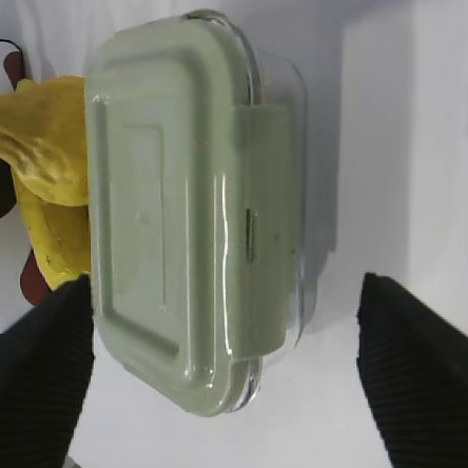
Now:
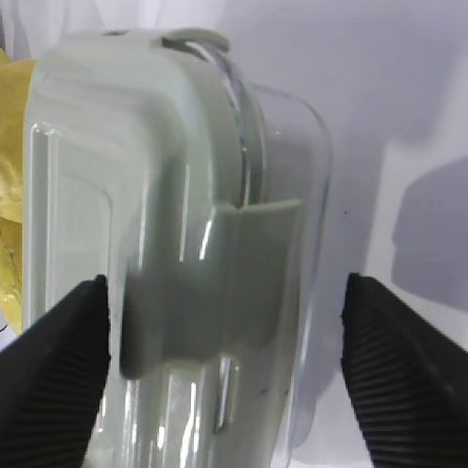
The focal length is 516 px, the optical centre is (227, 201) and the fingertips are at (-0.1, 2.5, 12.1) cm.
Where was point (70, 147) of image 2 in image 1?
[125, 104]
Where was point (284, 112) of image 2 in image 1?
[271, 69]
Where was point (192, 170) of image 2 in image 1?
[216, 88]
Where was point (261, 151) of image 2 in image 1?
[259, 74]
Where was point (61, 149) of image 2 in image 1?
[117, 109]
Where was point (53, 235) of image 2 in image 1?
[116, 173]
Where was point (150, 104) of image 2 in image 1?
[184, 54]
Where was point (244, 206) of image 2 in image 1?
[251, 105]
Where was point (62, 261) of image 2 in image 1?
[125, 189]
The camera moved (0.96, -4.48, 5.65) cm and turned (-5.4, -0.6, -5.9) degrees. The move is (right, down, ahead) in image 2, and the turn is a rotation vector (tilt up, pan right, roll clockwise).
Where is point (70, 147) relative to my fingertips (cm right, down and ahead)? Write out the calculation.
Match in image 1: (125, 104)
Lens distortion: small
Corrected for the turn = (125, 104) rotated by (5.4, 0.6, 5.9) degrees = (142, 43)
Disparity in y = 43 - 147 = -104 px
Pixels from centre = 43 - 201 = -158 px
Depth = (focal length * move down - pixels from centre * move ahead) / disparity = (516 * (-4.48) - (-158) * 5.65) / (-104) = (-2311.68 - (-892.7)) / (-104) = -1418.98 / (-104) = 13.6 cm
Right of the camera = (x - centre x) * depth / focal length = (70 - 227) * 13.6 / 516 = -4.1 cm
Down from the camera = (y - centre y) * depth / focal length = (147 - 201) * 13.6 / 516 = -1.4 cm
Offset = (right, down, depth) - fingertips = (-4.1, -1.4, 13.6) - (-0.1, 2.5, 12.1) = (-4.0, -3.9, 1.5) cm
Would the fingertips close on that exact spot? no
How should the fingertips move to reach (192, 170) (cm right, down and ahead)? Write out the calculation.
Match in image 1: (216, 88)
Lens distortion: small
Corrected for the turn = (216, 88) rotated by (5.4, 0.6, 5.9) degrees = (236, 36)
Disparity in y = 36 - 170 = -134 px
Pixels from centre = 36 - 201 = -165 px
Depth = (focal length * move down - pixels from centre * move ahead) / disparity = (516 * (-4.48) - (-165) * 5.65) / (-134) = (-2311.68 - (-932.25)) / (-134) = -1379.43 / (-134) = 10.3 cm
Right of the camera = (x - centre x) * depth / focal length = (192 - 227) * 10.3 / 516 = -0.7 cm
Down from the camera = (y - centre y) * depth / focal length = (170 - 201) * 10.3 / 516 = -0.6 cm
Offset = (right, down, depth) - fingertips = (-0.7, -0.6, 10.3) - (-0.1, 2.5, 12.1) = (-0.6, -3.1, -1.8) cm
Would the fingertips close on that exact spot? no
